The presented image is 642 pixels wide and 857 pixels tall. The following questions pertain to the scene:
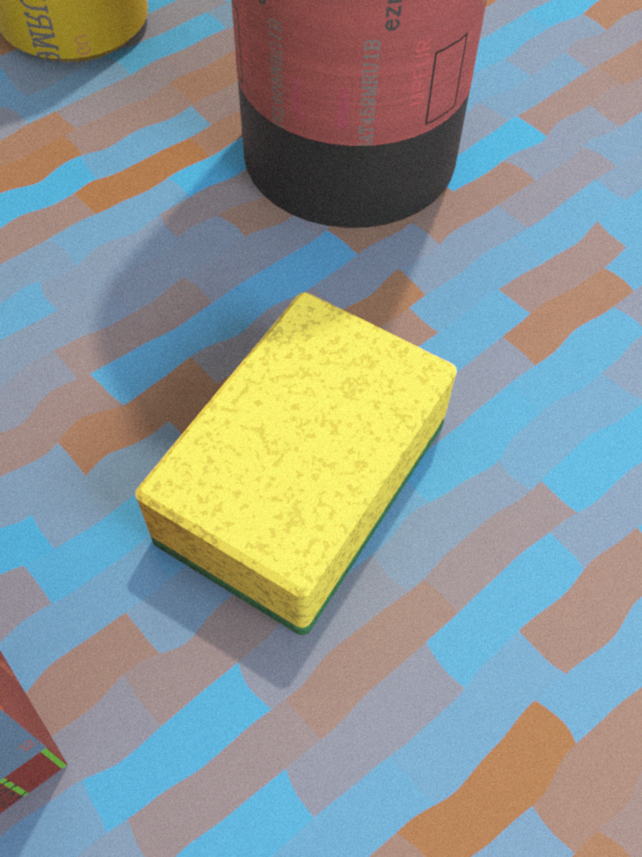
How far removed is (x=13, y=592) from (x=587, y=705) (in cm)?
16.9

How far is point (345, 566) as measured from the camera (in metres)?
0.253

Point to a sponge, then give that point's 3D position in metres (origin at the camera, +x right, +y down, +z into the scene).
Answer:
[298,459], at (-0.006, 0.009, 0.244)

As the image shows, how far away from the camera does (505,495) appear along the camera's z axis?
0.278 metres

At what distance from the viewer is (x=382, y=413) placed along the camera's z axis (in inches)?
9.95

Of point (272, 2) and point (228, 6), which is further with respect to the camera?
point (228, 6)

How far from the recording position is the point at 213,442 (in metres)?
0.247

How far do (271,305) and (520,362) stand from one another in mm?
91

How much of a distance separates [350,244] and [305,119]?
5.2 centimetres

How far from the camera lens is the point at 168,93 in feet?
1.239

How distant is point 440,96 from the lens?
0.979ft

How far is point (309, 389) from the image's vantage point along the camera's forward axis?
0.257m

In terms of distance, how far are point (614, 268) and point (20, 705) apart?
0.828 feet

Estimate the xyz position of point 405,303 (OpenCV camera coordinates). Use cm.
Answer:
(3.1, -4.6, 31.8)

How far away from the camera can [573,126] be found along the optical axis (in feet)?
1.214

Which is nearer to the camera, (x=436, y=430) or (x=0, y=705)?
(x=0, y=705)

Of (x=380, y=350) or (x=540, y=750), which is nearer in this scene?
(x=540, y=750)

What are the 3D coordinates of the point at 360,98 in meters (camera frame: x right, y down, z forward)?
(0.013, -0.109, 0.287)
